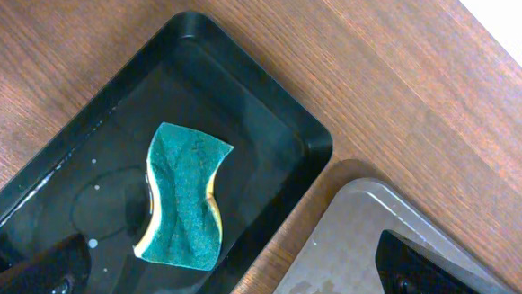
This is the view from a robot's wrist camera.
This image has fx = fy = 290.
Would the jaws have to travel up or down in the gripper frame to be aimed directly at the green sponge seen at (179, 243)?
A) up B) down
B

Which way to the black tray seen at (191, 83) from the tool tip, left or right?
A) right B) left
B

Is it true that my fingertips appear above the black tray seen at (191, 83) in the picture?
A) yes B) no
B

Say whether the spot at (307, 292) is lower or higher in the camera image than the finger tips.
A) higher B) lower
B

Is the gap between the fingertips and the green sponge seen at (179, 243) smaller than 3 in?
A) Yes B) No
B

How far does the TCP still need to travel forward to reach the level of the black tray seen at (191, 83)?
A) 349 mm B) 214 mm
B

